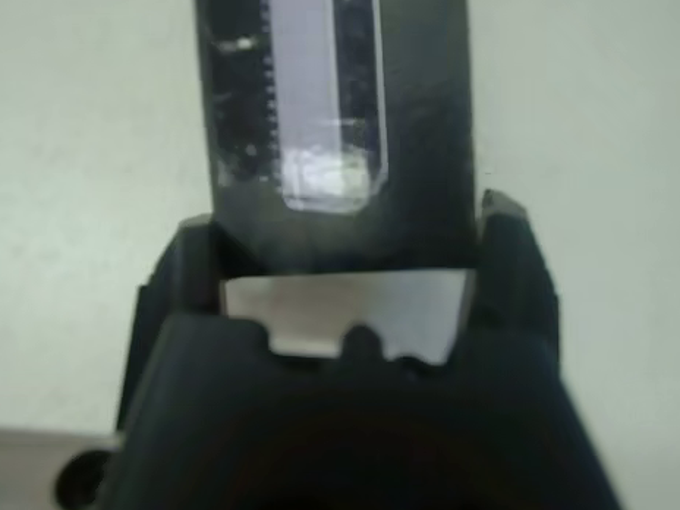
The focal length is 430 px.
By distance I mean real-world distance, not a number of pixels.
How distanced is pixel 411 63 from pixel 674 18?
185 millimetres

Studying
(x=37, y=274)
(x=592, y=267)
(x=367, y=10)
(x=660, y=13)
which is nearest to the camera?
(x=367, y=10)

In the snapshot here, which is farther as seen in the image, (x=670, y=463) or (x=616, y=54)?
(x=616, y=54)

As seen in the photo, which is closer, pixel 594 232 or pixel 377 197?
pixel 377 197

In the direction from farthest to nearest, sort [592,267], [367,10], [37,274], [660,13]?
[660,13], [592,267], [37,274], [367,10]

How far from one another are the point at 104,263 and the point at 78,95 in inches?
2.23

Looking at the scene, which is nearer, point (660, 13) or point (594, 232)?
point (594, 232)

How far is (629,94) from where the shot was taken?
0.176m

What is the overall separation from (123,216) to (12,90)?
55 millimetres

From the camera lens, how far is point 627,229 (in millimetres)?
156

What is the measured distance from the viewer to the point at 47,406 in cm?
10.6

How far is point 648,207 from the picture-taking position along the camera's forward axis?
0.526 ft

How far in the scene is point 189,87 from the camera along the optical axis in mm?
141

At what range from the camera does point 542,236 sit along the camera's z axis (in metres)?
0.148

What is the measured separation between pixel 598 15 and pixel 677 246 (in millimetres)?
106

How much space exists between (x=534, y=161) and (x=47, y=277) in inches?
6.30

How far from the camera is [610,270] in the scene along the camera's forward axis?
0.149 meters

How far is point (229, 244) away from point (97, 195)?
5.6cm

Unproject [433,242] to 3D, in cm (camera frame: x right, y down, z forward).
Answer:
(2.0, -0.3, 9.4)

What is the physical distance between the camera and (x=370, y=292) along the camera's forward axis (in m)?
0.127

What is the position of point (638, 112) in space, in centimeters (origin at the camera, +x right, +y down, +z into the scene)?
(11.9, -5.7, 17.4)

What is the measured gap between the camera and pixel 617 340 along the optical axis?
0.465 feet

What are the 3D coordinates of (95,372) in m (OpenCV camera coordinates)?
(-0.063, 0.031, 0.111)
